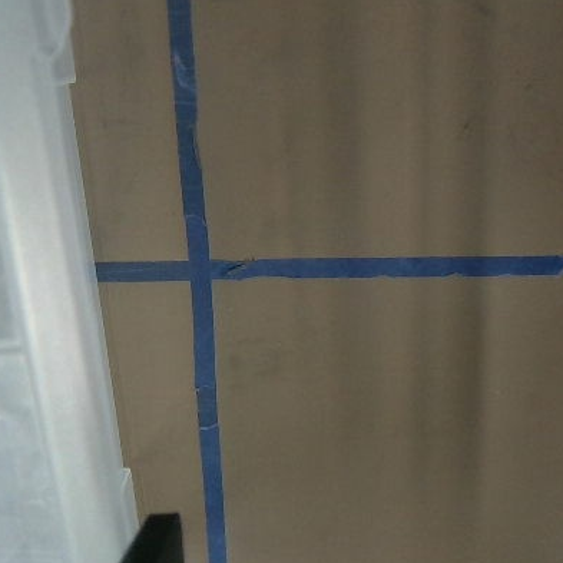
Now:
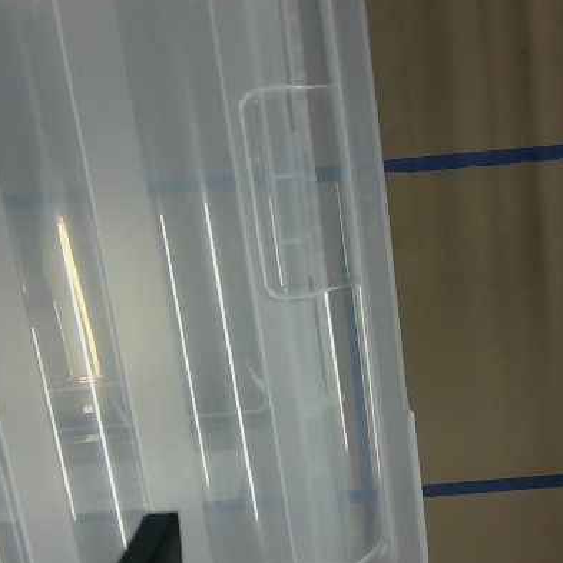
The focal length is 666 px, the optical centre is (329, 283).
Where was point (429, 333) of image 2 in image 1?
[312, 481]
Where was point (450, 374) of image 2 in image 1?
[338, 531]
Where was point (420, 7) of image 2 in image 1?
[321, 48]
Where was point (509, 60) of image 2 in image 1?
[446, 135]
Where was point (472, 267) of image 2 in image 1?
[374, 405]
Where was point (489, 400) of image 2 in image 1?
out of view
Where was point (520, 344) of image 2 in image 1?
[432, 501]
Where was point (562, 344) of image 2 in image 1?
[486, 503]
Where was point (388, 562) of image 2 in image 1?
out of view
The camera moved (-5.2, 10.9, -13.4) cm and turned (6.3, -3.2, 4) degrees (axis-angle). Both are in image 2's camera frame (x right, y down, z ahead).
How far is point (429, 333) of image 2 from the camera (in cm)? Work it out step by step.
In image 1: (312, 481)
Lens distortion: small
With the camera's turn undone = (312, 481) rotated by (-6.3, 3.2, -4) degrees = (366, 563)
Disparity in y = 563 - 333 = 230 px
Pixels from centre = 563 - 283 = 280 px
Depth = (focal length * move down - pixels from centre * move ahead) / disparity = (666 * 10.9 - 280 * (-13.4)) / 230 = (7259.4 - (-3752)) / 230 = 11011.4 / 230 = 47.9 cm
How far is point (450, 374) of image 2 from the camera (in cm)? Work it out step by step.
In image 1: (338, 531)
Lens distortion: small
With the camera's turn undone = (338, 531) rotated by (-6.3, 3.2, -4) degrees = (397, 617)
Disparity in y = 617 - 374 = 243 px
Pixels from centre = 617 - 283 = 334 px
Depth = (focal length * move down - pixels from centre * move ahead) / disparity = (666 * 10.9 - 334 * (-13.4)) / 243 = (7259.4 - (-4475.6)) / 243 = 11735 / 243 = 48.3 cm
